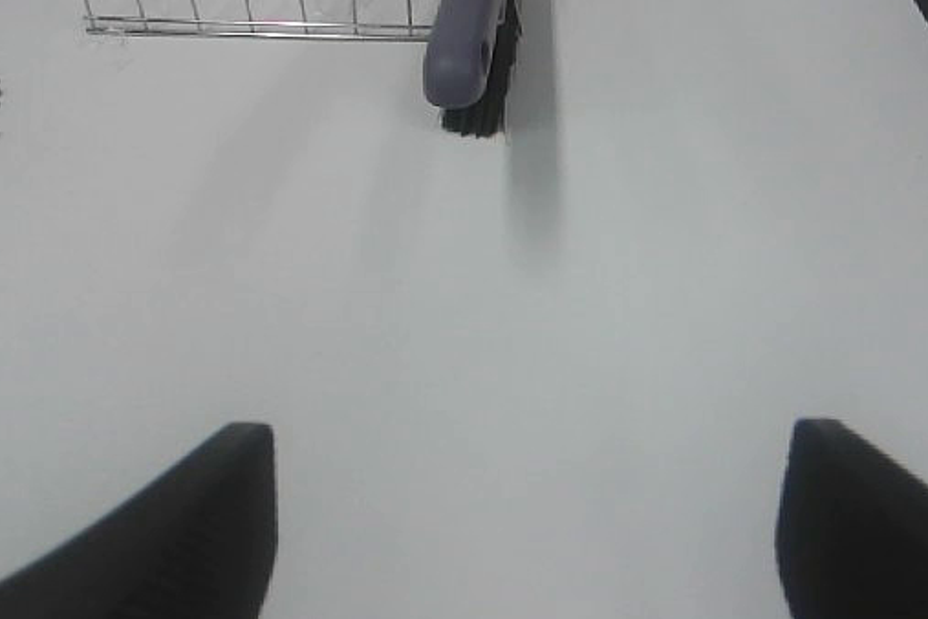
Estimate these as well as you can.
In the photo, the brush handle seen at (460, 50) is found to the left of the gripper.
The brush handle seen at (460, 50) appears at a camera distance of 41cm.
